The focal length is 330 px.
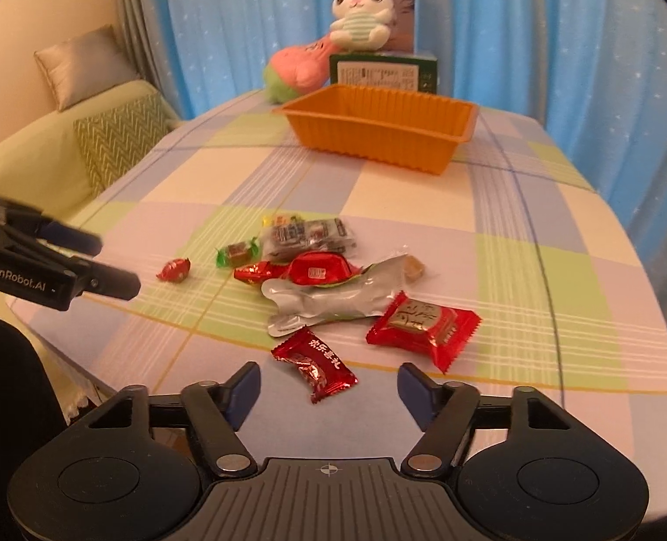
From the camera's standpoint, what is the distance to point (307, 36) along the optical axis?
33.10 inches

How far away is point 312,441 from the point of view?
18.0 centimetres

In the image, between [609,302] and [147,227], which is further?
[147,227]

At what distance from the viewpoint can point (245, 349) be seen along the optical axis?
23.1 cm

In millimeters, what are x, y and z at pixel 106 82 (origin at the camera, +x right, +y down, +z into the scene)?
(-1025, -882, 1035)

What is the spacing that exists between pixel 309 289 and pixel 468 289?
0.137 m

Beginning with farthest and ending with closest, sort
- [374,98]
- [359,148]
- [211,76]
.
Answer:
1. [211,76]
2. [374,98]
3. [359,148]

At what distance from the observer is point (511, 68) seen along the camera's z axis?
0.662 m

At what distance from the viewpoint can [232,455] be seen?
5.7 centimetres

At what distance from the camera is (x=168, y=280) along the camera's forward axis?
11.33 inches

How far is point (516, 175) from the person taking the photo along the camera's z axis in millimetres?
417

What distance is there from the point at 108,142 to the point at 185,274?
113.2cm

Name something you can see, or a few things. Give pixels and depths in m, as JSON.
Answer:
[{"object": "silver wrapper", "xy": [329, 301], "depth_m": 0.235}, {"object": "small red candy", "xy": [174, 270], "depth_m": 0.273}, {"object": "dark red candy", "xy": [316, 366], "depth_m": 0.203}, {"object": "green box", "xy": [382, 71], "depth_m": 0.526}, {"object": "green candy", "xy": [238, 252], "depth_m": 0.289}, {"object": "red pouch", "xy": [321, 270], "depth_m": 0.257}]

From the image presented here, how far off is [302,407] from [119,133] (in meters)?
1.320

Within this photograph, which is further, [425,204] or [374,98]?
[374,98]

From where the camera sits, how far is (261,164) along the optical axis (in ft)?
1.484

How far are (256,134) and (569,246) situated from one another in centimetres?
51.8

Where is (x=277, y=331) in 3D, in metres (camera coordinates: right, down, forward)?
(-0.041, 0.045, 0.236)
